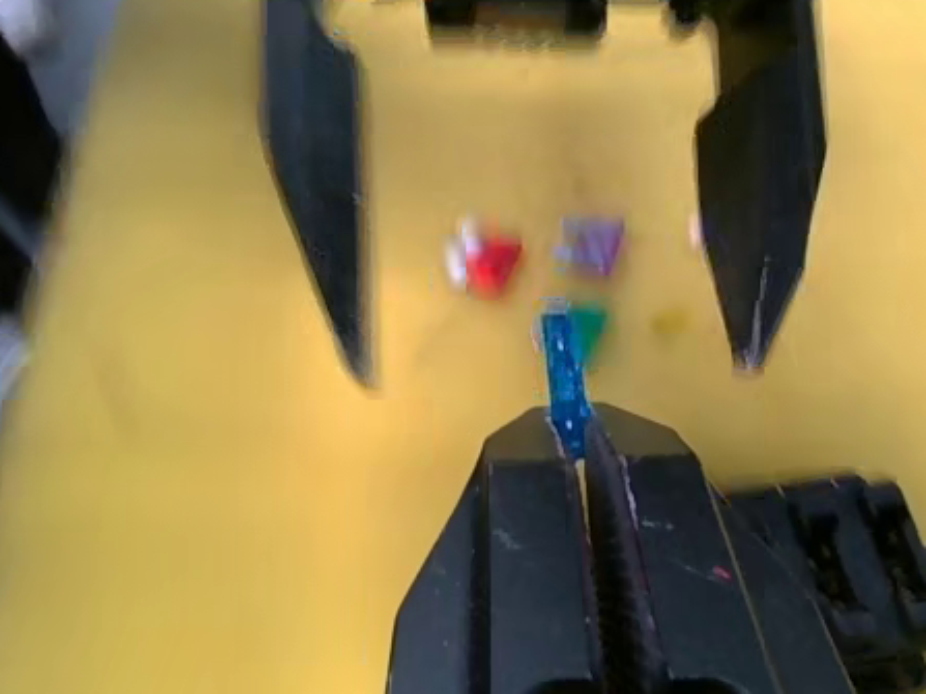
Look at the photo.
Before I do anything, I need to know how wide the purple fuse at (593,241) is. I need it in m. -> Just about 0.017 m.
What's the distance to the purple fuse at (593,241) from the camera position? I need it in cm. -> It's about 23.6 cm away.
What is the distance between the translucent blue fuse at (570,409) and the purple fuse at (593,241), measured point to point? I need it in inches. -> 5.8 in or so.
